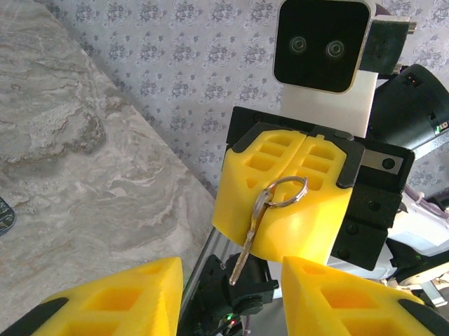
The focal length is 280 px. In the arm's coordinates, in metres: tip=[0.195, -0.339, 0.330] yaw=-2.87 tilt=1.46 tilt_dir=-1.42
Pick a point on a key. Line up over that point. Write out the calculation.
Key: at (249, 234)
Where the gripper would land: (231, 271)
Offset right in the picture ~ -0.006 m (measured in the arm's xy plane; from this camera angle, the point appears right of the landing spot)
Offset up in the picture ~ 0.003 m
Picture right, in the arm's axes = (cos(yaw), sin(yaw)) = (cos(-2.87), sin(-2.87)) = (-0.963, -0.268)
Picture up, in the arm's axes = (-sin(yaw), cos(yaw)) = (0.268, -0.963)
Move = offset right * picture right + offset up * picture up = -0.006 * (-0.963, -0.268) + 0.003 * (0.268, -0.963) = (0.007, -0.001) m
New position = tip + move = (0.195, -0.339) + (0.007, -0.001) = (0.202, -0.340) m
Distance to move = sqrt(0.007**2 + (-0.001)**2) = 0.007 m
Already lined up (within 0.02 m)? 0.007 < 0.02, so yes
